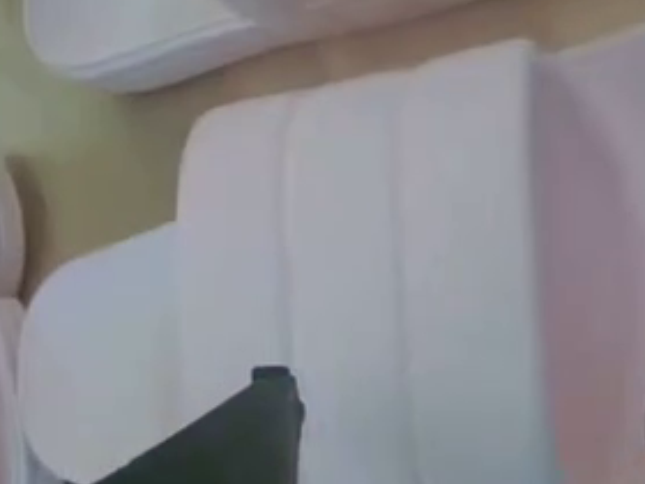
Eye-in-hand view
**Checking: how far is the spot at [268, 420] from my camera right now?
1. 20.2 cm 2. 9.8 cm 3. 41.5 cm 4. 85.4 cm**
2

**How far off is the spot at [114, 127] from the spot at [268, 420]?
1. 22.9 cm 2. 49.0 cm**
1

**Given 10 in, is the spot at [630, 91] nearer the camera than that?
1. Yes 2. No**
1

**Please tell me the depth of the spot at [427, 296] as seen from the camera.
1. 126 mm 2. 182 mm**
1

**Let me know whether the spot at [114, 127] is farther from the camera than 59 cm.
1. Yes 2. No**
2

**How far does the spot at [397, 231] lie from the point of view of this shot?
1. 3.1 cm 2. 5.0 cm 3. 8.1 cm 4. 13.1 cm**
4

